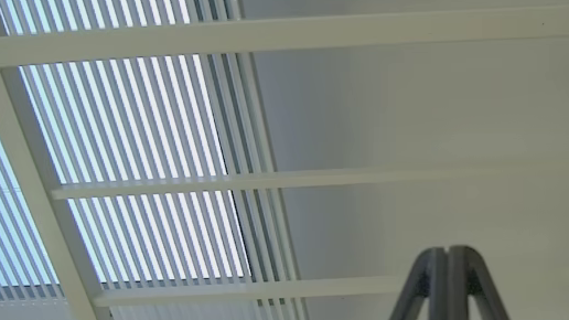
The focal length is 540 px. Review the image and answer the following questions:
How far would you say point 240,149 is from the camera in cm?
98.4

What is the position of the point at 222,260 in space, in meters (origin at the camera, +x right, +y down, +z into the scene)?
(-0.117, 0.198, 1.096)

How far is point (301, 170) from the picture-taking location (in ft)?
3.33

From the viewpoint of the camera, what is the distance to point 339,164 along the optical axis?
997mm

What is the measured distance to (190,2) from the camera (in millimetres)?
880

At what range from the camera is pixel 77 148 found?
1.04 m

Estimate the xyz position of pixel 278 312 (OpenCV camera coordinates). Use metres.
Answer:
(-0.013, 0.298, 1.066)

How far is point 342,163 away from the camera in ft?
3.27

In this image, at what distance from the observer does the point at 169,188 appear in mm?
1013

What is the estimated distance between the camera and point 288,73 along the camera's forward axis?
0.95m

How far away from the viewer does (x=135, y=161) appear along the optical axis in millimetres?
1030

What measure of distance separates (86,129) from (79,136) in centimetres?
1.9

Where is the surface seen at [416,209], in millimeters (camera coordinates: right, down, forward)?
(243, 91, 989)
